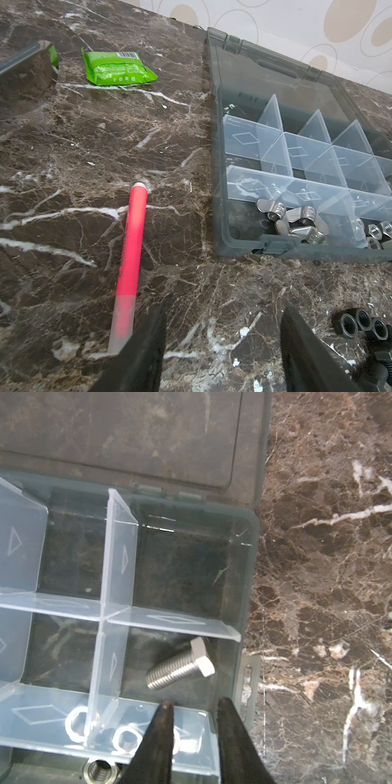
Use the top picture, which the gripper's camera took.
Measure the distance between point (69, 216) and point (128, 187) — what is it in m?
0.056

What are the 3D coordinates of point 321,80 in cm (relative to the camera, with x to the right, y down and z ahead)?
(28.1, -24.2, 45.7)

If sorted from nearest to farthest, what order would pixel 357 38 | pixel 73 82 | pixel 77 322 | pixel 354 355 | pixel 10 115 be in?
pixel 77 322 → pixel 354 355 → pixel 10 115 → pixel 73 82 → pixel 357 38

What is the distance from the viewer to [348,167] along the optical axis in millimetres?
297

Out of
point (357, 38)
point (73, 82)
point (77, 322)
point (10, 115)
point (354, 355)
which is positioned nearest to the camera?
point (77, 322)

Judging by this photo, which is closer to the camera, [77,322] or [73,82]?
[77,322]

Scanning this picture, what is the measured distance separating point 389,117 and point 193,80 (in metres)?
0.483

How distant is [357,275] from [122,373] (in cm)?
29.3

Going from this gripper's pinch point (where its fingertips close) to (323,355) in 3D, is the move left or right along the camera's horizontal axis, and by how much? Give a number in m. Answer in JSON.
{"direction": "right", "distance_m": 0.028}

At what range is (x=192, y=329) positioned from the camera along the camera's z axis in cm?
19.0

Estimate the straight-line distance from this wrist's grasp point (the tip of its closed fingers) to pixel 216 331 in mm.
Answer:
117

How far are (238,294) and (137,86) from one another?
0.275 meters

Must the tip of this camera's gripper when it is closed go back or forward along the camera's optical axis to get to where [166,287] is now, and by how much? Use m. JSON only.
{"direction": "forward", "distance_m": 0.107}

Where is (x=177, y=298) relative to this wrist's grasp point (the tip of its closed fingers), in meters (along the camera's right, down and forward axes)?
(-0.026, 0.034, 0.105)

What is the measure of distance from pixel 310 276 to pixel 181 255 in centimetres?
14.9

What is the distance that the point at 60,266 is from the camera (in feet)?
0.633

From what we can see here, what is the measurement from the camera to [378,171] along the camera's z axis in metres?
0.266

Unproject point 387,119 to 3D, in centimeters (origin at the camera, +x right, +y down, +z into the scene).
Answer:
(45.1, -17.0, 46.5)

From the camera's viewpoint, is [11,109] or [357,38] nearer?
[11,109]

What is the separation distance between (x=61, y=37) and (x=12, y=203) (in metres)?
0.232

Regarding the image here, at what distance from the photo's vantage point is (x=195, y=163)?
0.273m

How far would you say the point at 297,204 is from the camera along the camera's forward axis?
25.7 centimetres

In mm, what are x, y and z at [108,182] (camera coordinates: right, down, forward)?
(-85, -12, 235)

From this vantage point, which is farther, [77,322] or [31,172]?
[31,172]

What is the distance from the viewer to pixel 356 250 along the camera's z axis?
0.208 metres

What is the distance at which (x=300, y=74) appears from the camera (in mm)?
444

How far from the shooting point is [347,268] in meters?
0.253
